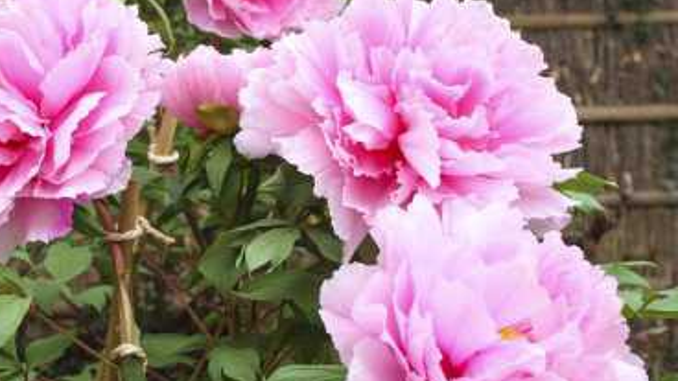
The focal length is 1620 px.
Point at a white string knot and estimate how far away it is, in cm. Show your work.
Location: (140, 232)
Edge pixels: (105, 234), (175, 238)
Span in pixels = √((175 − 105)² + (238 − 234)²) = 70 px
Physical span ≈ 4.2 cm
Distance = focal length × physical span / span in pixels = 1620 × 4.2 / 70 = 97.2 cm
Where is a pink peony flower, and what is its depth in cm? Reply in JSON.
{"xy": [494, 367], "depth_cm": 77.3}
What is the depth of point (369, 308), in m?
0.78
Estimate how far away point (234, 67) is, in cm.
94.1
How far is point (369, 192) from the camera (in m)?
0.86
